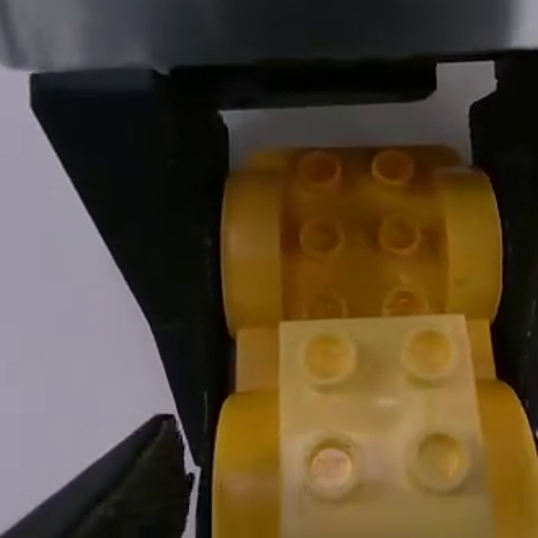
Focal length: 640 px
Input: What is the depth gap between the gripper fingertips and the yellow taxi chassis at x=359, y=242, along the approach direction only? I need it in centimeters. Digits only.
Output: 4
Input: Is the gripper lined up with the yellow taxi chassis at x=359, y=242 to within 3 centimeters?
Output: Yes.
